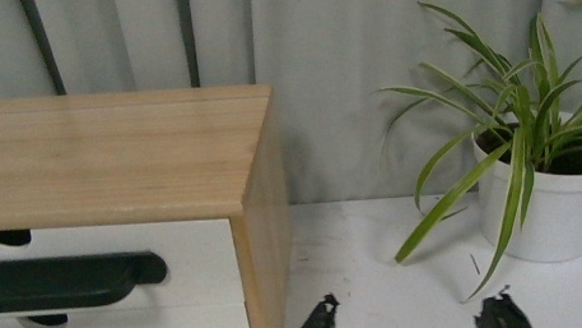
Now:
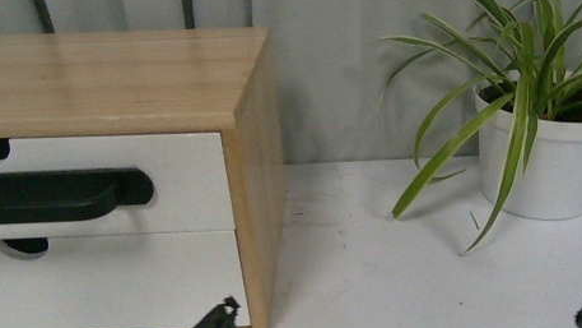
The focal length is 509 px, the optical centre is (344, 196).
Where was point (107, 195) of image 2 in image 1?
[124, 281]
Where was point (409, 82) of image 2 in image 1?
[409, 125]
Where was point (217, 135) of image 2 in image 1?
[226, 221]
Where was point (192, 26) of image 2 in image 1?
[198, 81]
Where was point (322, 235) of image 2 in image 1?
[328, 282]
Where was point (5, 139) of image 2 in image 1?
[27, 230]
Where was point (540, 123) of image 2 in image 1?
[537, 175]
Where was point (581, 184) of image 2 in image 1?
[578, 230]
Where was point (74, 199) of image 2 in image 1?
[93, 287]
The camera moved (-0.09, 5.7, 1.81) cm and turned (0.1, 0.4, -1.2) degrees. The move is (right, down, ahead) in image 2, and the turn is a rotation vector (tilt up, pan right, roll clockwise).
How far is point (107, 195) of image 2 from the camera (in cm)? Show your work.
In image 1: (124, 281)
Lens distortion: small
With the camera's turn undone = (124, 281) rotated by (-0.1, -0.4, 1.2) degrees = (118, 277)
Parallax in y = 277 − 195 = 82 px
Pixels from centre = 277 − 196 = 81 px
Depth = (focal length × move down − pixels from centre × move ahead) ÷ parallax = (509 × 5.7 − 81 × 1.81) ÷ 82 = (2901.3 − 146.61) ÷ 82 = 2754.69 ÷ 82 = 33.6 cm
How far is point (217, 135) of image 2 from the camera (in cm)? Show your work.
In image 1: (226, 221)
Lens distortion: small
With the camera's turn undone = (226, 221) rotated by (-0.1, -0.4, 1.2) degrees = (222, 219)
Parallax in y = 219 − 135 = 84 px
Pixels from centre = 219 − 196 = 23 px
Depth = (focal length × move down − pixels from centre × move ahead) ÷ parallax = (509 × 5.7 − 23 × 1.81) ÷ 84 = (2901.3 − 41.63) ÷ 84 = 2859.67 ÷ 84 = 34.0 cm
